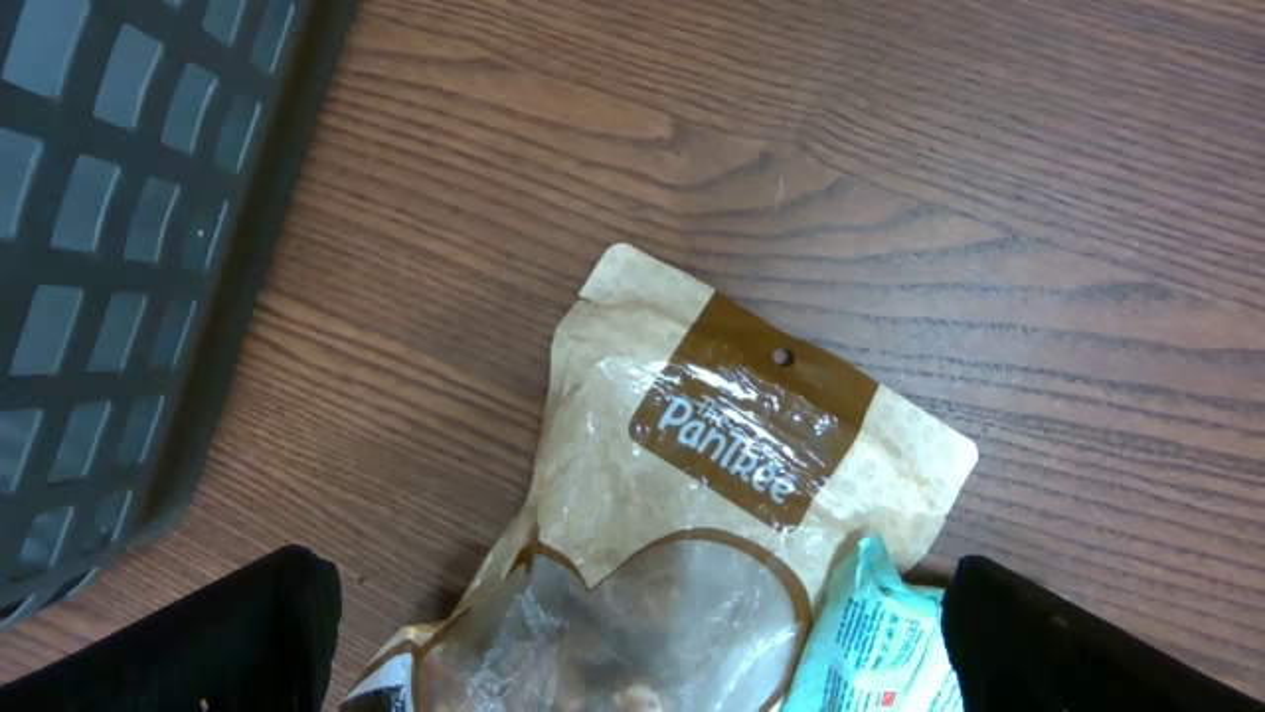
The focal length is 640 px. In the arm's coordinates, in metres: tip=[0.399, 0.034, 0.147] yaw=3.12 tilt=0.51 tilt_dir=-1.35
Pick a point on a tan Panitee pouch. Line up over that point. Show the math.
Tan Panitee pouch: at (732, 455)
Going straight down, the gripper lands at: (679, 471)
Offset right in the picture ≈ 0.018 m
Offset up in the picture ≈ 0.005 m
Picture right, in the arm's axes = (cos(yaw), sin(yaw)) = (cos(3.12), sin(3.12)) = (-1.000, 0.022)
Picture up, in the arm's axes = (-sin(yaw), cos(yaw)) = (-0.022, -1.000)
Move = offset right × picture right + offset up × picture up = 0.018 × (-1.000, 0.022) + 0.005 × (-0.022, -1.000) = (-0.018, -0.005) m
New position = tip + move = (0.399, 0.034) + (-0.018, -0.005) = (0.381, 0.029) m
Length of the move = √((-0.018)² + (-0.005)²) = 0.019 m
Lined up before moving (within 0.02 m)? 0.019 < 0.02, so yes
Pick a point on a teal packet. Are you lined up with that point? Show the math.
Teal packet: at (876, 665)
Going straight down, the gripper lands at: (679, 471)
Offset right in the picture ≈ 0.064 m
Offset up in the picture ≈ -0.060 m
Picture right, in the arm's axes = (cos(yaw), sin(yaw)) = (cos(3.12), sin(3.12)) = (-1.000, 0.022)
Picture up, in the arm's axes = (-sin(yaw), cos(yaw)) = (-0.022, -1.000)
Move = offset right × picture right + offset up × picture up = 0.064 × (-1.000, 0.022) + (-0.060) × (-0.022, -1.000) = (-0.063, 0.061) m
New position = tip + move = (0.399, 0.034) + (-0.063, 0.061) = (0.336, 0.095) m
Length of the move = √((-0.063)² + 0.061²) = 0.088 m
Lined up (within 0.02 m)? 0.088 ≥ 0.02, so no
